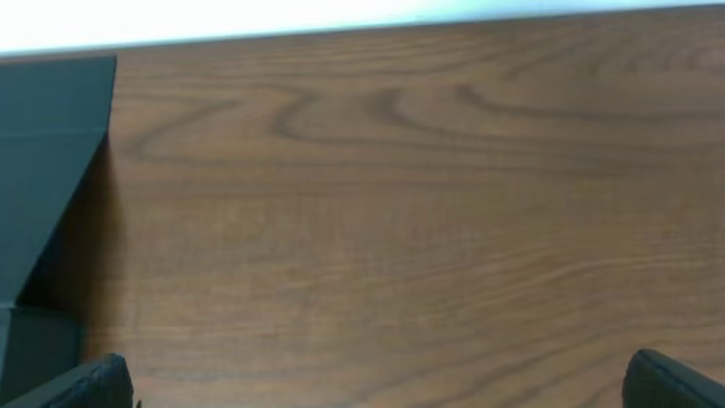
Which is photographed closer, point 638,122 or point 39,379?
point 39,379

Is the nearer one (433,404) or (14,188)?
(433,404)

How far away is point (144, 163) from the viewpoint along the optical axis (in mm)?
454

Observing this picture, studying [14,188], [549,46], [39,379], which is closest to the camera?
[39,379]

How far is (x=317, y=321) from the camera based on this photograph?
1.327 feet

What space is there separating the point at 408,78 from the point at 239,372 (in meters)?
0.288

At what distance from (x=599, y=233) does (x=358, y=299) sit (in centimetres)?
20.2

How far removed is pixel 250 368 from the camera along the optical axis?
1.306ft

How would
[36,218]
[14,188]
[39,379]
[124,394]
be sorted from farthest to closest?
1. [14,188]
2. [36,218]
3. [39,379]
4. [124,394]

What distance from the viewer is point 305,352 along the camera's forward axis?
0.398m

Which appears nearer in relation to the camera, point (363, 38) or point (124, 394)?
point (124, 394)

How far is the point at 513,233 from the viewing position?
0.413 metres

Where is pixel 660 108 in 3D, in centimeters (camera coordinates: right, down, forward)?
(25.9, -8.3, 43.5)

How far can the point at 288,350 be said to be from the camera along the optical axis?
0.399 m

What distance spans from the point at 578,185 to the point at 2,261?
44.7cm

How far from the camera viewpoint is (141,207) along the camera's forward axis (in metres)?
0.442

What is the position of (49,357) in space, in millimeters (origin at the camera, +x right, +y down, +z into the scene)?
(-231, 113, 375)

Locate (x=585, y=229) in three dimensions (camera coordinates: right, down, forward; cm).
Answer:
(18.2, 2.0, 41.0)

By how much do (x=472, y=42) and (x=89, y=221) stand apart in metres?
0.376

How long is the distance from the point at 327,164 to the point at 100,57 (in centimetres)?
25.1

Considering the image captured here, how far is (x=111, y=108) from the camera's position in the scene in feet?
1.549

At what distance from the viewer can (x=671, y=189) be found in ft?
1.359

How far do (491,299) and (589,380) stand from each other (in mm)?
93
